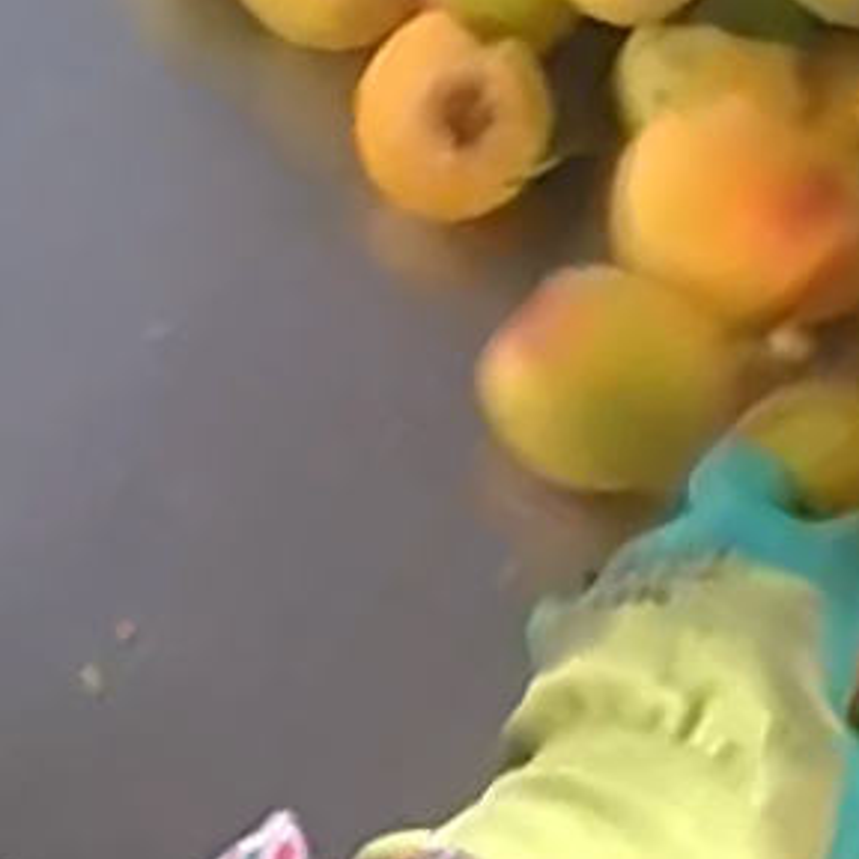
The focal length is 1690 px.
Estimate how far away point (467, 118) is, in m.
0.51
